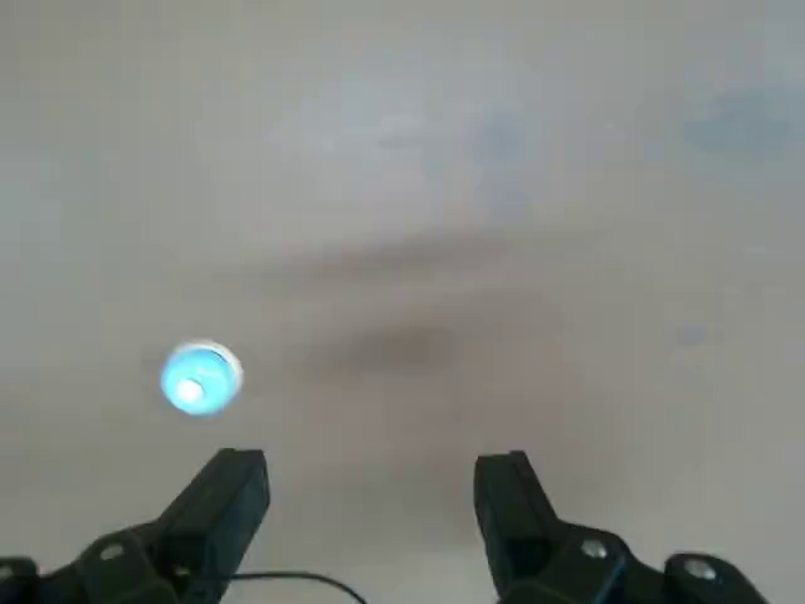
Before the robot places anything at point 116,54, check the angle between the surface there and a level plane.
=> approximately 0°
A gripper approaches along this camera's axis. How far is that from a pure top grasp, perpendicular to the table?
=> approximately 14°
